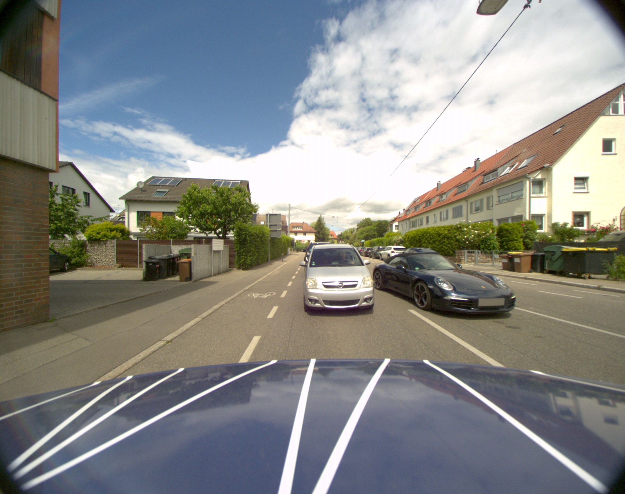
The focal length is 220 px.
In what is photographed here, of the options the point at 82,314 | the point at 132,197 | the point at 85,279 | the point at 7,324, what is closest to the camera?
the point at 7,324

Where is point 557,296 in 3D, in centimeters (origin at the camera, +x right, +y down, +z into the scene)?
(796, 155, 718)

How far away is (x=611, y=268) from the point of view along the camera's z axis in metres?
8.80

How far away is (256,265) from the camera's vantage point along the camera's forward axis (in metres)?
16.4

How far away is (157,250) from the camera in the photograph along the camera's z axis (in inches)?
439

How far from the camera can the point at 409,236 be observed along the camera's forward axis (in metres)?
26.1

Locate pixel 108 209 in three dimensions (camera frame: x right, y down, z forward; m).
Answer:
(-27.51, -5.32, 29.46)

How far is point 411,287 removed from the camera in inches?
216

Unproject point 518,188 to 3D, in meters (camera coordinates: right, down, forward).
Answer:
(17.88, -5.28, 19.17)

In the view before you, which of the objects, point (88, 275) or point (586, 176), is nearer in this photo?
point (88, 275)

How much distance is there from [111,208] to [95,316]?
33.5m

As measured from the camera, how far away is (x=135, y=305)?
6.37 metres

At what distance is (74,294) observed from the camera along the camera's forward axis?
7546 millimetres

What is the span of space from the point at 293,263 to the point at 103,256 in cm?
1368

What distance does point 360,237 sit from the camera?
5812 cm

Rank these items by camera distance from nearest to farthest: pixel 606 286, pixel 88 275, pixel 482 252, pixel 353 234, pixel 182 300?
pixel 182 300 < pixel 606 286 < pixel 88 275 < pixel 482 252 < pixel 353 234

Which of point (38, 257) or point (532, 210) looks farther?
point (532, 210)

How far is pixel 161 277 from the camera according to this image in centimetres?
1002

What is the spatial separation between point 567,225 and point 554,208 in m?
1.60

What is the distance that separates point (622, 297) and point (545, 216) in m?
14.8

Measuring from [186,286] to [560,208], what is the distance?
2687cm

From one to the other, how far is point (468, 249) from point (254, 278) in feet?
54.9
